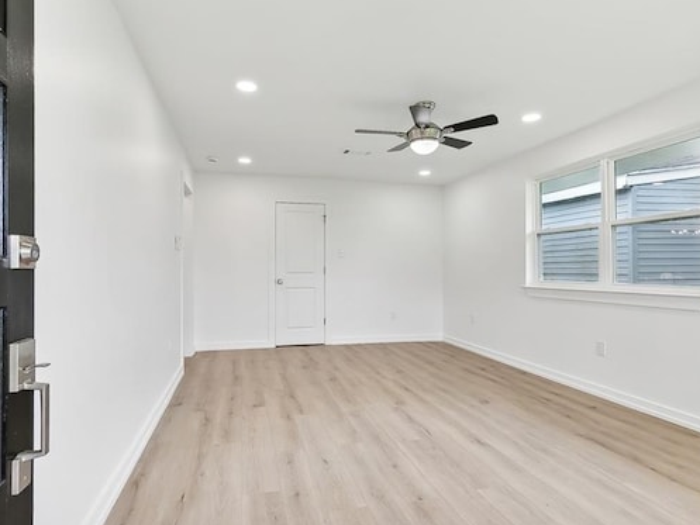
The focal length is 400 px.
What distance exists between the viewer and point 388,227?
618 centimetres

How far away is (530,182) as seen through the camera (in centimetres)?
456

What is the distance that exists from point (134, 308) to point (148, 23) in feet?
5.13

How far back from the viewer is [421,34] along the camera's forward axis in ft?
7.50

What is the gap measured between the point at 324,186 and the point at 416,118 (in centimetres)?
286

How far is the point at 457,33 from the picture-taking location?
228 cm

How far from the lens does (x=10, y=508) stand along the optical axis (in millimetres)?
681

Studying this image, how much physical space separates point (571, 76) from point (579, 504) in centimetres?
262

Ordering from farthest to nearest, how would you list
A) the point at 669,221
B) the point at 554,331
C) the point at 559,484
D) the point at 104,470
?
the point at 554,331, the point at 669,221, the point at 559,484, the point at 104,470

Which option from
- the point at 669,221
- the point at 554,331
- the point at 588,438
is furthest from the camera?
the point at 554,331

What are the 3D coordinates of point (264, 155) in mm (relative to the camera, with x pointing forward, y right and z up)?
(4636, -1007, 1243)

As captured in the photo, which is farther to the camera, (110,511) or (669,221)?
(669,221)

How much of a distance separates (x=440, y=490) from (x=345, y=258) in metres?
4.17

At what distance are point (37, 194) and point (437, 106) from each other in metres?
2.87

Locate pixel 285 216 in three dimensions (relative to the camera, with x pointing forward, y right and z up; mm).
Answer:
(5722, -939, 664)

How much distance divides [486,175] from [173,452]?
4.68 m

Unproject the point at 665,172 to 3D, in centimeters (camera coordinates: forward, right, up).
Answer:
(327, 247, 71)

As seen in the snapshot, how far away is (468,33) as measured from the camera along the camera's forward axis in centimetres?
229

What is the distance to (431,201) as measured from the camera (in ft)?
21.0

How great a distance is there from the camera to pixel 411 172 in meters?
5.54

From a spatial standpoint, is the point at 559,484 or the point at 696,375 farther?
the point at 696,375

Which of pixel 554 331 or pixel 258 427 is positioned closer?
pixel 258 427

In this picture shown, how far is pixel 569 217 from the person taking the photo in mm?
4178
